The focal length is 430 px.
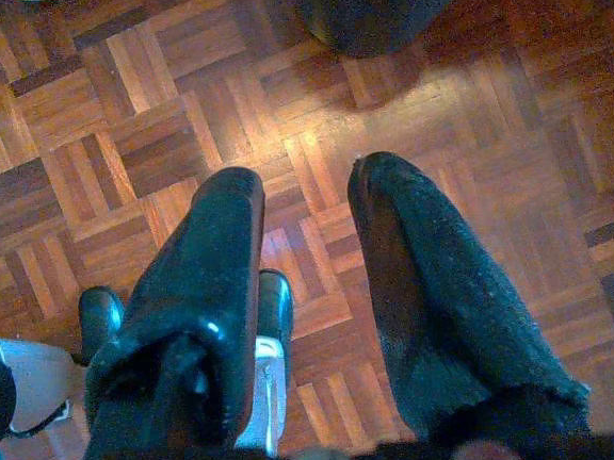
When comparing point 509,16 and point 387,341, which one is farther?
point 509,16

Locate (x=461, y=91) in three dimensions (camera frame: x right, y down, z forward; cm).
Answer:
(24.0, -21.6, 67.1)

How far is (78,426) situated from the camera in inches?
28.32

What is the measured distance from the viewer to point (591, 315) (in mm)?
697

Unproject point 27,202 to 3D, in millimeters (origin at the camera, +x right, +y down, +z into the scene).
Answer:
(-460, -45, 702)

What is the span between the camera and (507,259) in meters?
0.690

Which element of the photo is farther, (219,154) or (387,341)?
(219,154)

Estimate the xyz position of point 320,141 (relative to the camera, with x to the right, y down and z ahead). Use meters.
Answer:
(0.021, -0.140, 0.681)

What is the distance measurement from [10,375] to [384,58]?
2.054 ft

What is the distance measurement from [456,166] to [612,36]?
0.308 metres

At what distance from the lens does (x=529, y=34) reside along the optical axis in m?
0.666

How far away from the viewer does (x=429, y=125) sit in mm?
675

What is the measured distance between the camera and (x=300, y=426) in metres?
0.712

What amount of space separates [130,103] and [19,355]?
1.368ft

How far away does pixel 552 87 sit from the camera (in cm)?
67.0

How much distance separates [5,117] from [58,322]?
1.134 ft

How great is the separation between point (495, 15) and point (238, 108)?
423mm

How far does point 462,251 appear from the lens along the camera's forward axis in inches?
2.49

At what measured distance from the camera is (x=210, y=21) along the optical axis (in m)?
0.673

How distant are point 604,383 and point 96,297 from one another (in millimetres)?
825
